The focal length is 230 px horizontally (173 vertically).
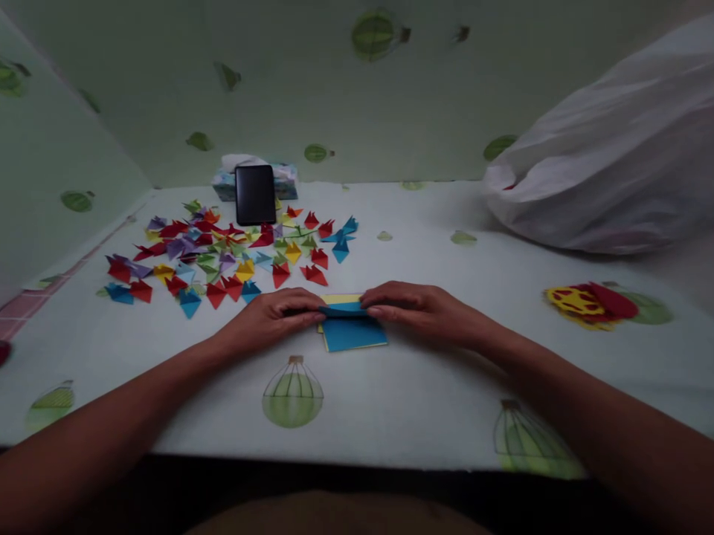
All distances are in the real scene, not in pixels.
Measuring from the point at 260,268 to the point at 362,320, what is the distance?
195mm

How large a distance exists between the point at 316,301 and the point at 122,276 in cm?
32.1

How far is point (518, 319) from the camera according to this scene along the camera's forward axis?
33.3 cm

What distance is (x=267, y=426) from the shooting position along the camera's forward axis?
0.671 ft

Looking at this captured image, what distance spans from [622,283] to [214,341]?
21.61 inches

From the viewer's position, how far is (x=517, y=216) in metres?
0.43

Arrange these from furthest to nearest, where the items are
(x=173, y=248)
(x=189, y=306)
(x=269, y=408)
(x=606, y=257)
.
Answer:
(x=606, y=257) → (x=173, y=248) → (x=189, y=306) → (x=269, y=408)

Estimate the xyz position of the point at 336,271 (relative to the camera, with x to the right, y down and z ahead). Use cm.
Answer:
(-3.5, 0.9, 36.2)

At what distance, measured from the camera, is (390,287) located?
0.28 meters

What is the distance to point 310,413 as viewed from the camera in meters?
0.22

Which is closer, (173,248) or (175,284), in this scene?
(175,284)

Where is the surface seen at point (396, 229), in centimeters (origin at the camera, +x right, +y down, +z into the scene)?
(6.9, -9.3, 45.6)

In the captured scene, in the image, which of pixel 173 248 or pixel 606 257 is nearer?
pixel 173 248

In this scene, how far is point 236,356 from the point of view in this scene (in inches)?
8.48

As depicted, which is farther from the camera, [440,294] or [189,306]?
[189,306]

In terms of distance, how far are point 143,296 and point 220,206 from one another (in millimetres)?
313

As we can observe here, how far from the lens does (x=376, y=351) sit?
0.897ft

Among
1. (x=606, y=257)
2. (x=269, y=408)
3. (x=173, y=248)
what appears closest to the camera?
(x=269, y=408)

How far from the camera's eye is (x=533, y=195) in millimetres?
376

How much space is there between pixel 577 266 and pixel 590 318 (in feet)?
0.39

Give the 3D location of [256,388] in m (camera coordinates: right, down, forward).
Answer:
(-0.108, 0.172, 0.229)

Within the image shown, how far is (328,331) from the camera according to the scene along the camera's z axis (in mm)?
279

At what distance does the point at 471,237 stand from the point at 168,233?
0.56 m
